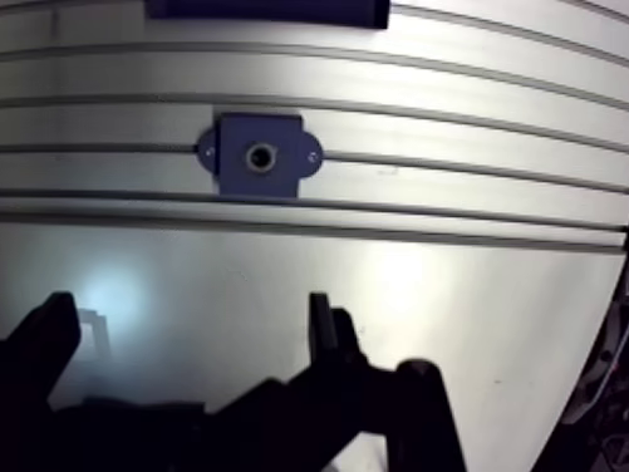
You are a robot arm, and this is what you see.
depth check: the surface at x=487, y=364 vs the surface at x=504, y=47, which is farther
=> surface at x=487, y=364
Is the surface at x=247, y=102 farther from the camera than the surface at x=600, y=378, or is it the other way around?
=> surface at x=600, y=378
Guess how far the surface at x=417, y=150 is from the lens. Measure in metres.
=> 0.47
Could you estimate how far the surface at x=116, y=118 is from the camera (metres)?
=> 0.43
How far away does the surface at x=353, y=45 sit from the point where this was shot (metres)?
=> 0.42
How far does the surface at x=353, y=45 sit from the surface at x=487, y=364 (metres)?
=> 0.41
